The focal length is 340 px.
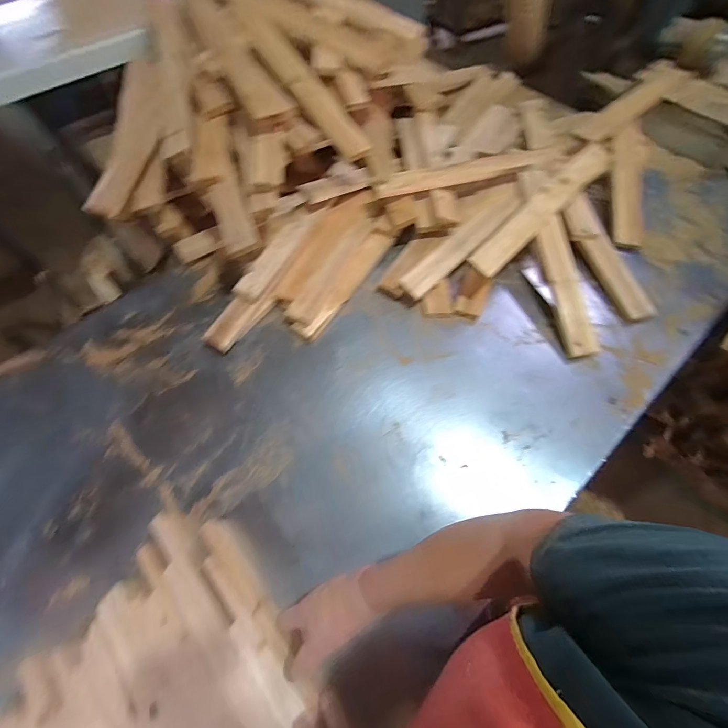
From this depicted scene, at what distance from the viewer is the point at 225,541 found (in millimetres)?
563

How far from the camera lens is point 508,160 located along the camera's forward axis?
92.6cm

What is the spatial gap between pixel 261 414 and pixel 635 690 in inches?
25.39

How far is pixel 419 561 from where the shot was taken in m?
0.425

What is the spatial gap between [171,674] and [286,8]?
140.3 cm

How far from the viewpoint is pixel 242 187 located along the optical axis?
77.1 centimetres

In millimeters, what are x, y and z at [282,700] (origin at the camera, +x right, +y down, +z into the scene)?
(-111, 456, 459)

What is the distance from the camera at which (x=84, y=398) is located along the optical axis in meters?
0.744

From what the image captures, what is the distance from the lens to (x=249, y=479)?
2.117 feet

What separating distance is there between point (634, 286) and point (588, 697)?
91.3 cm

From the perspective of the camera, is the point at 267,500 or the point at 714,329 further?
the point at 714,329

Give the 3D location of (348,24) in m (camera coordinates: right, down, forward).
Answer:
(-0.040, -0.887, 0.886)

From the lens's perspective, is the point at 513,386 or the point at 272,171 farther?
the point at 272,171

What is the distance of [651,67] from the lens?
1.130m

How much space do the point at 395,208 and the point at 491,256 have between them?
0.288 meters

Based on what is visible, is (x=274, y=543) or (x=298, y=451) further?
(x=298, y=451)

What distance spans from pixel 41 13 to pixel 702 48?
2.117m

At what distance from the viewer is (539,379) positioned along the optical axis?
712 mm

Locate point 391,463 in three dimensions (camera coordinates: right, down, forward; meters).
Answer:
(0.053, 0.191, 0.652)

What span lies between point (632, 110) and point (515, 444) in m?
1.145

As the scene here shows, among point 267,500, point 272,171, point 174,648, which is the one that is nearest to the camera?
point 174,648

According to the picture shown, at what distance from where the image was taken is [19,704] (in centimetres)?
47.4

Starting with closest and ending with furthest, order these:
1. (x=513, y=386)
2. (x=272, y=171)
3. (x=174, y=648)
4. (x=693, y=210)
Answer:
1. (x=174, y=648)
2. (x=513, y=386)
3. (x=272, y=171)
4. (x=693, y=210)
